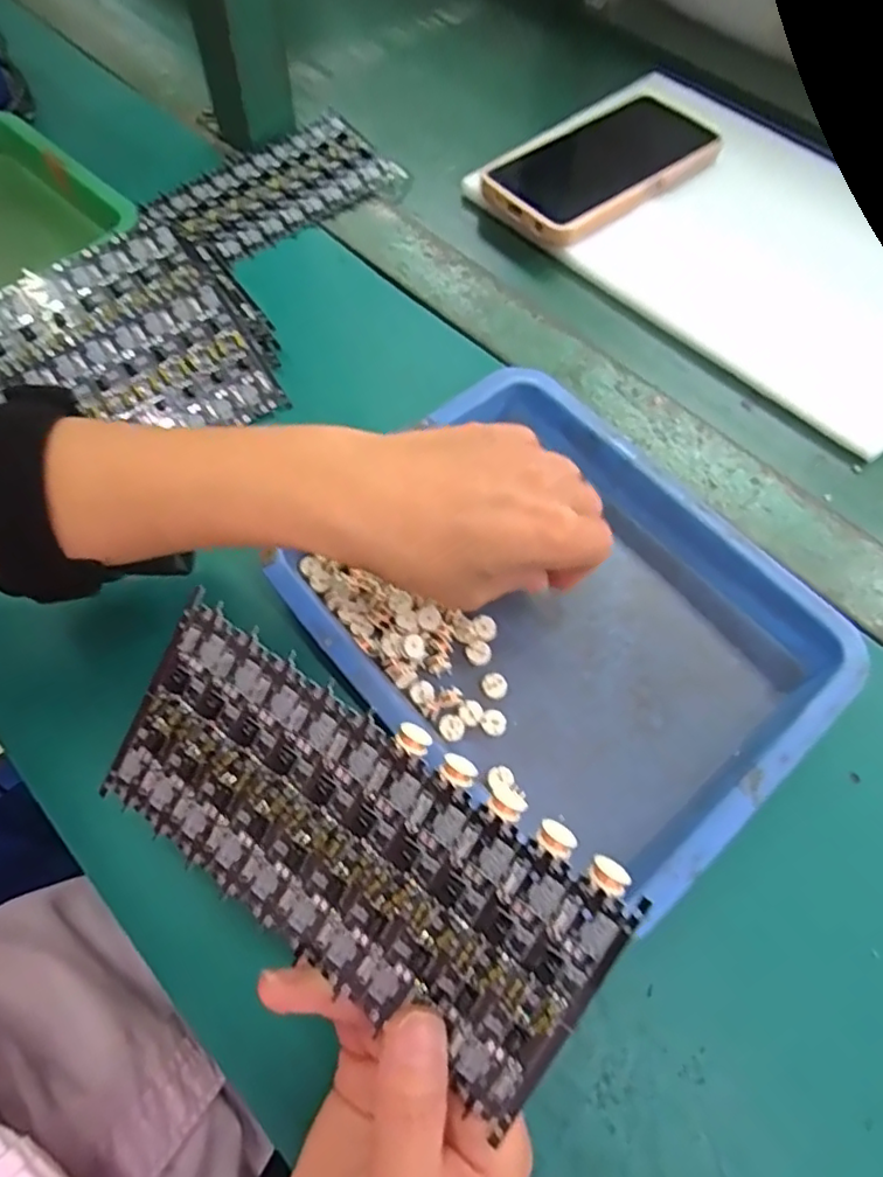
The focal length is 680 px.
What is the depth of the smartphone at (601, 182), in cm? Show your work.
Edges: (503, 221), (690, 116)
Physical size parallel to the image plane ≈ 14.4 cm
Size in the image = sqrt((690 - 503)^2 + (221 - 116)^2) = 214 px
Distance = focal length * physical size / size in the image = 680 * 14.4 / 214 = 45.8 cm
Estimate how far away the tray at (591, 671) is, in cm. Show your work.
Edges: (280, 551), (686, 892)
Physical size parallel to the image plane ≈ 23.2 cm
Size in the image = sqrt((686 - 280)^2 + (892 - 551)^2) = 530 px
Distance = focal length * physical size / size in the image = 680 * 23.2 / 530 = 29.8 cm
